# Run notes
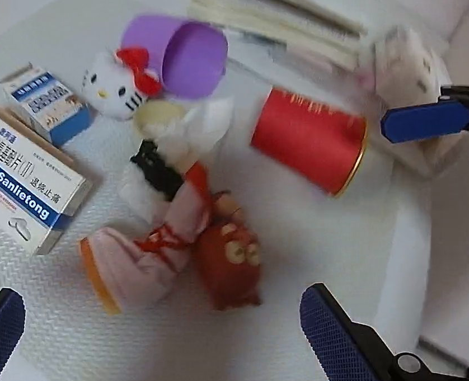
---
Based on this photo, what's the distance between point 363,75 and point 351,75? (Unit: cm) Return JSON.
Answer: {"estimate_cm": 1.9}
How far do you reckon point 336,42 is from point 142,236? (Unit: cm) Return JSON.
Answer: {"estimate_cm": 26.7}
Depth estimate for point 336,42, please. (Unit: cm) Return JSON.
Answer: {"estimate_cm": 31.6}
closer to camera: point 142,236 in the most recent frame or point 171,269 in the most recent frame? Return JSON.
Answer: {"estimate": "point 171,269 in the most recent frame"}
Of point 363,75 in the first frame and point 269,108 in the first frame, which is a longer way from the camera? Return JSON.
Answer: {"estimate": "point 363,75 in the first frame"}
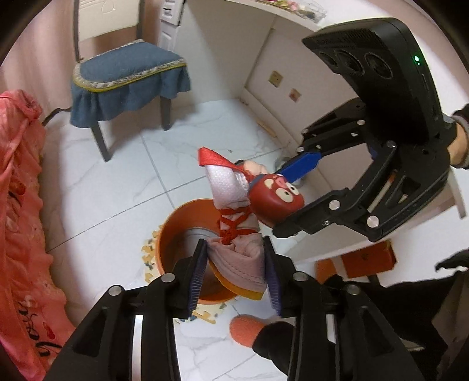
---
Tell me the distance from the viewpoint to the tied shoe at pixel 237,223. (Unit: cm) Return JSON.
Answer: {"estimate_cm": 8.8}
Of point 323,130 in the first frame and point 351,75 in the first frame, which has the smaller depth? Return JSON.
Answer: {"estimate": "point 323,130 in the first frame"}
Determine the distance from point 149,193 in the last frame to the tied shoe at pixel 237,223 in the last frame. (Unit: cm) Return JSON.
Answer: {"estimate_cm": 69.4}
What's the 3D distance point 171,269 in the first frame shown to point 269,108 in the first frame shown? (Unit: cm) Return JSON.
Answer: {"estimate_cm": 12.1}
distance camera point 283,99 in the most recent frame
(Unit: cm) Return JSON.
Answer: {"estimate_cm": 89.5}
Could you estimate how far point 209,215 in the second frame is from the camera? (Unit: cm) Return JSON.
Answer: {"estimate_cm": 43.6}
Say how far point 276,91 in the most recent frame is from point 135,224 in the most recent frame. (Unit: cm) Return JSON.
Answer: {"estimate_cm": 102.1}
